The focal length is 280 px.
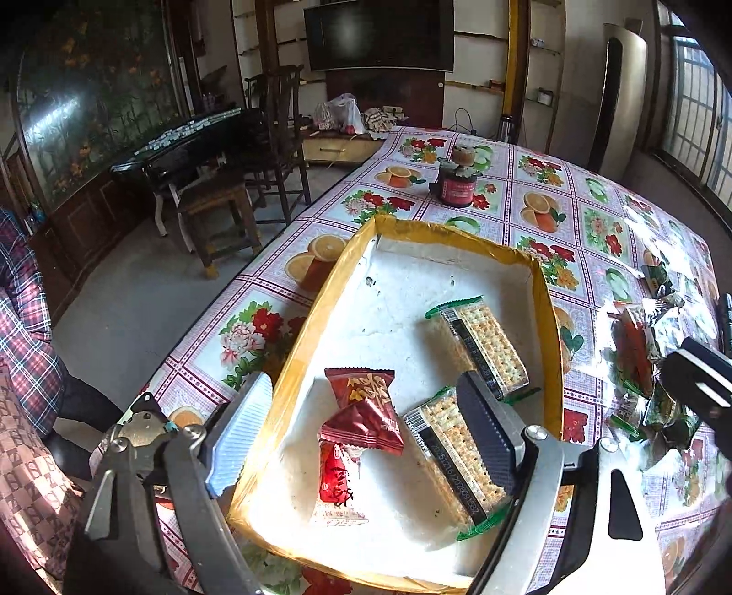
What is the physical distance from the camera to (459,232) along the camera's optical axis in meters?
0.271

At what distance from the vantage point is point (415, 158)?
0.489m

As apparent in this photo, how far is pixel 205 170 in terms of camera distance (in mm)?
1748

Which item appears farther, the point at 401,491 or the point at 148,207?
the point at 148,207

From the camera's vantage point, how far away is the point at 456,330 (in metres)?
0.216

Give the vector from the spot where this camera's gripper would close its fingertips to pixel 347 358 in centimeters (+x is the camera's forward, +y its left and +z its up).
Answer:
(9.3, 1.2, -1.0)

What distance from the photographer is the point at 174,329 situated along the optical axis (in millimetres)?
1140

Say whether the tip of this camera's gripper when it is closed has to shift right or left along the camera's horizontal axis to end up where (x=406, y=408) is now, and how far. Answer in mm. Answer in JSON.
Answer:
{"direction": "right", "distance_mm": 32}

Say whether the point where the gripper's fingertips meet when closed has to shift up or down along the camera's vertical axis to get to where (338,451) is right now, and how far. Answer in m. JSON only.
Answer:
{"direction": "down", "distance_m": 0.055}

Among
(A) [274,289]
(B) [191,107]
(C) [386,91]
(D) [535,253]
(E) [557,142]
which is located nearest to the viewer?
(A) [274,289]

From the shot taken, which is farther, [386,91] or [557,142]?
[386,91]

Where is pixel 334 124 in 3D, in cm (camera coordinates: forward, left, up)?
(198.3, 23.6, 146.3)

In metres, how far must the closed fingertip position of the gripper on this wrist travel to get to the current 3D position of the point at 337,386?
0.063

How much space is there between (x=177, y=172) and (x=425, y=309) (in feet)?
4.852

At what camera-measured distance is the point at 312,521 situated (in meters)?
0.139

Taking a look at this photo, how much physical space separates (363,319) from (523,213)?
1.033ft

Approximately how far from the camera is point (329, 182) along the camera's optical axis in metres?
1.919

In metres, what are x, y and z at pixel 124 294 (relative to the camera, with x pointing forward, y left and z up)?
(1.331, 1.536, 0.052)

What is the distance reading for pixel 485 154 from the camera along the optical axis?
45.0 cm

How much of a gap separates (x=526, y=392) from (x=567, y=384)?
60mm

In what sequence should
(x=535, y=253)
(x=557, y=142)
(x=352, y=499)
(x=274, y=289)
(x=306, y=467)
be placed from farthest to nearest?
(x=557, y=142) > (x=535, y=253) > (x=274, y=289) > (x=306, y=467) > (x=352, y=499)

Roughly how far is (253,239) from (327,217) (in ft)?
4.007

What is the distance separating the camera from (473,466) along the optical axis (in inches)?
5.74

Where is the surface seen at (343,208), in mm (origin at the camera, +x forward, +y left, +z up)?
(369, 27, 127)

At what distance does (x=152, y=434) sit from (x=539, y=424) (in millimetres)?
263

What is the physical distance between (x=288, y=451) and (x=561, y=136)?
2.385 metres

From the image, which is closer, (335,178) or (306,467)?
(306,467)
